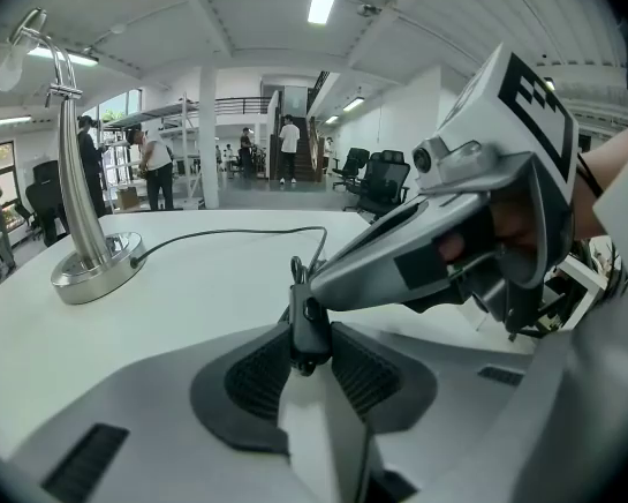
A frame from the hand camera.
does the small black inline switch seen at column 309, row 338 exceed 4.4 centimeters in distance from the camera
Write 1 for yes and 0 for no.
1
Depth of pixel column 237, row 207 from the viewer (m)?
~3.036 meters
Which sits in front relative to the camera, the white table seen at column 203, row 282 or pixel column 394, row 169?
the white table seen at column 203, row 282
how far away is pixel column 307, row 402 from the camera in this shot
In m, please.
~0.092 meters
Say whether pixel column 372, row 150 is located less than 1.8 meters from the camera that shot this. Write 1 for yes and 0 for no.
0
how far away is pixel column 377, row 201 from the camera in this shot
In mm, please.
~2242 millimeters
